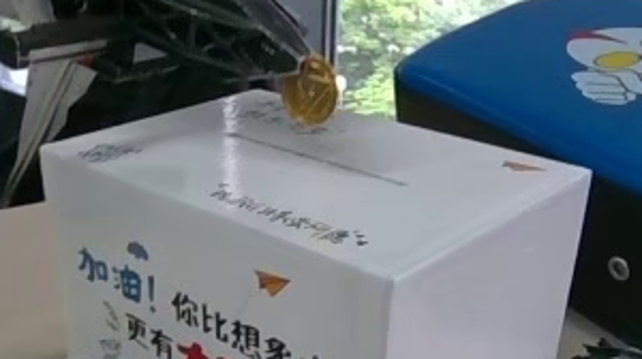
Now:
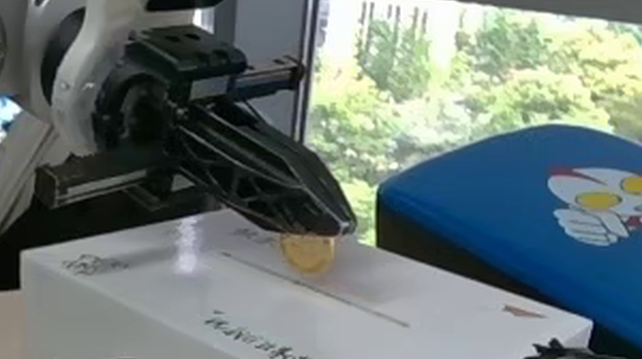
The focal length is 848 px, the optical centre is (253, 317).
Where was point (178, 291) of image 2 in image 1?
[186, 170]
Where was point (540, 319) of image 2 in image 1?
[538, 171]
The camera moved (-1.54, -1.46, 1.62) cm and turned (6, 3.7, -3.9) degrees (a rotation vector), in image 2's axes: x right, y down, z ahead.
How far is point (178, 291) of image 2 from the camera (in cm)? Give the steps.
Same point in image 1: (186, 170)
Lens distortion: small
Corrected for the turn = (186, 170) rotated by (-6, -3.7, 3.9) degrees = (139, 253)
Shift in x = 139 - 178 = -39 px
Pixels from centre = 139 - 253 = -114 px
Depth = (focal length · move right - pixels from centre · move ahead) / shift = (848 · (-1.54) - (-114) · 1.62) / (-39) = (-1305.92 - (-184.68)) / (-39) = -1121.24 / (-39) = 28.7 cm
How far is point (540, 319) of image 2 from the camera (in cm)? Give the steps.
Same point in image 1: (538, 171)
Lens distortion: small
Corrected for the turn = (538, 171) rotated by (-6, -3.7, 3.9) degrees = (481, 280)
Shift in x = 481 - 540 = -59 px
Pixels from centre = 481 - 253 = 228 px
Depth = (focal length · move right - pixels from centre · move ahead) / shift = (848 · (-1.54) - 228 · 1.62) / (-59) = (-1305.92 - 369.36) / (-59) = -1675.28 / (-59) = 28.4 cm
